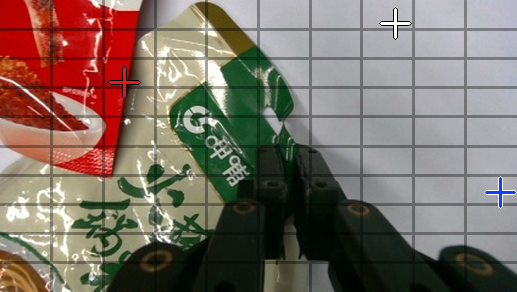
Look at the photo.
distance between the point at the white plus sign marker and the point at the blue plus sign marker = 3.2 in
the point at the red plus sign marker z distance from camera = 4.1 in
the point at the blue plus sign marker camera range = 4.2 in
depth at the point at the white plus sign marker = 4.4 in
